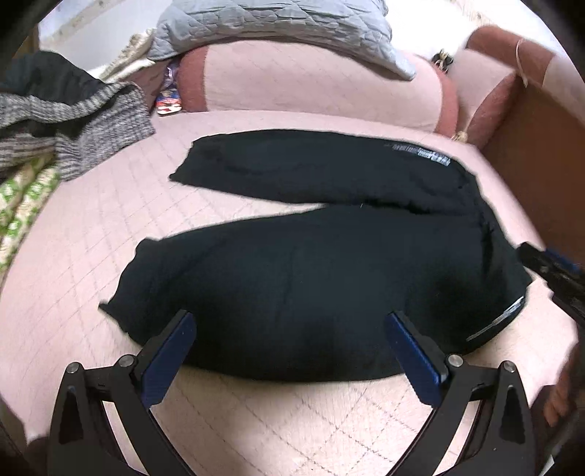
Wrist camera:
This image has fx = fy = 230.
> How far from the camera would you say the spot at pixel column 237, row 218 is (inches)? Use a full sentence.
The camera is separated from the spot at pixel column 237, row 218 by 9.6 inches.
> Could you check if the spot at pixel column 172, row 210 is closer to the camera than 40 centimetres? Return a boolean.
true
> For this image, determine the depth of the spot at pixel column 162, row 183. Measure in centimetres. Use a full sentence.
Measured from the camera, the spot at pixel column 162, row 183 is 27.2 centimetres away.
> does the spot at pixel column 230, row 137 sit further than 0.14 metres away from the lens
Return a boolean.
true
